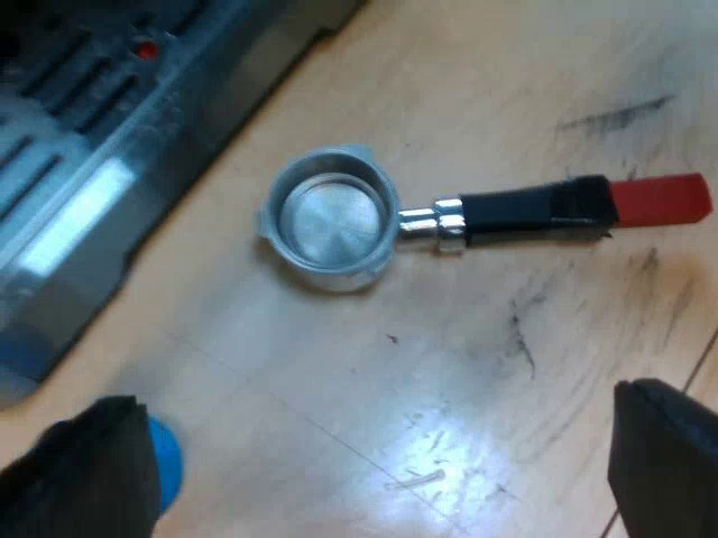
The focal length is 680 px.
Query: When you look at this photo, can you tell me which of the two, the surface at <525, 161> or the surface at <369, 253>, is positioned farther away from the camera that took it?
Result: the surface at <525, 161>
Query: Checking: how far is the wooden table seen at <449, 370> from my camera right now?
Result: approximately 317 mm
Query: Depth estimate for the surface at <534, 410>, please.
Result: approximately 313 mm
Query: What distance is there between the surface at <534, 410> and the wooden table seen at <449, 370>?
Result: approximately 43 mm
Query: How far away from the viewer does the surface at <587, 251> sit?
Result: approximately 339 mm
Query: what is distance of the surface at <288, 234> to the camera
Result: approximately 309 mm
Query: Where along the depth axis is the metal holder seen at <331, 219>, counting from the camera?
Result: approximately 315 mm
